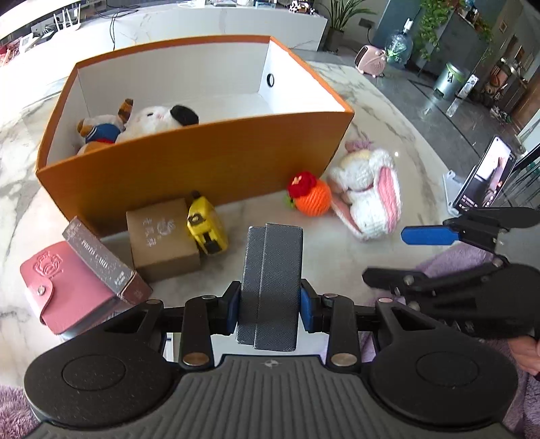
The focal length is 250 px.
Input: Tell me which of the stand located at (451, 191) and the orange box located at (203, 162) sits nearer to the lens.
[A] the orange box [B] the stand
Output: A
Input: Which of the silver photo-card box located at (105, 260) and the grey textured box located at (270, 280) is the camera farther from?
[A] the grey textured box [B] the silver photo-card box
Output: B
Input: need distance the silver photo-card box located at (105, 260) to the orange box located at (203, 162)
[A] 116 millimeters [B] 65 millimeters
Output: A
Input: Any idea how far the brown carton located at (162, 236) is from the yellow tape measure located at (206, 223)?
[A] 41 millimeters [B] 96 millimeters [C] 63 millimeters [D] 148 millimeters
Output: A
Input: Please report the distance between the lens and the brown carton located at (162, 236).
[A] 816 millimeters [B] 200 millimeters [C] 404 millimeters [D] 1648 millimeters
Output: B
